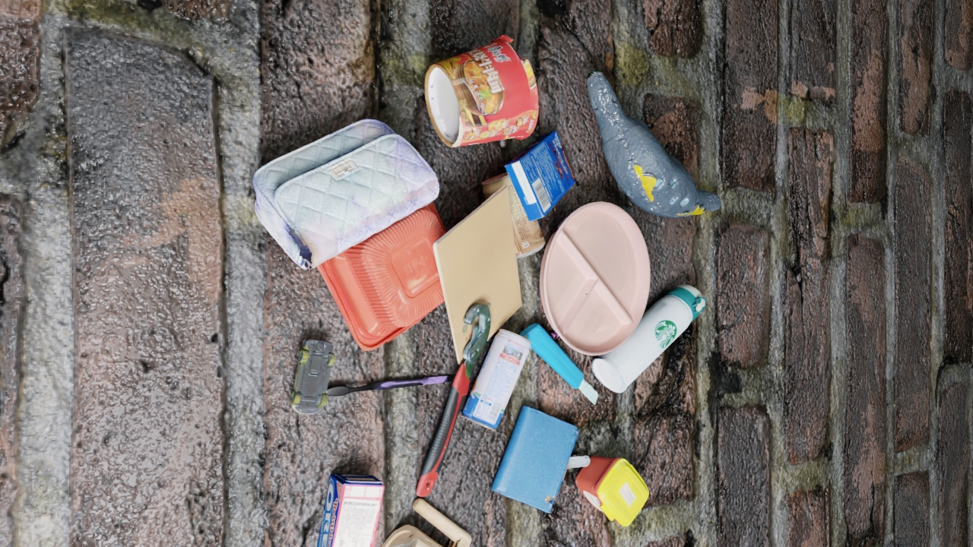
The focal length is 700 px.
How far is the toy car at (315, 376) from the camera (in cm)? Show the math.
Edge pixels: (318, 339), (306, 413)
True size parallel to the image plane ≈ 9.1 cm
Size in the image = √((318 - 306)² + (413 - 339)²) = 75 px
Distance = focal length · true size / size in the image = 700 · 9.1 / 75 = 84.9 cm
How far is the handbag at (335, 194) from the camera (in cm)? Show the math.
Edge pixels: (266, 229), (415, 148)
True size parallel to the image plane ≈ 20.0 cm
Size in the image = √((415 - 266)² + (229 - 148)²) = 170 px
Distance = focal length · true size / size in the image = 700 · 20.0 / 170 = 82.4 cm
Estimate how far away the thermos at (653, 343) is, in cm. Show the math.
Edge pixels: (601, 383), (697, 289)
True size parallel to the image plane ≈ 21.7 cm
Size in the image = √((697 - 601)² + (383 - 289)²) = 134 px
Distance = focal length · true size / size in the image = 700 · 21.7 / 134 = 113.4 cm
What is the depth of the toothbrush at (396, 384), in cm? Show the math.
Edge pixels: (326, 392), (452, 377)
True size parallel to the image plane ≈ 16.7 cm
Size in the image = √((452 - 326)² + (392 - 377)²) = 127 px
Distance = focal length · true size / size in the image = 700 · 16.7 / 127 = 92.0 cm
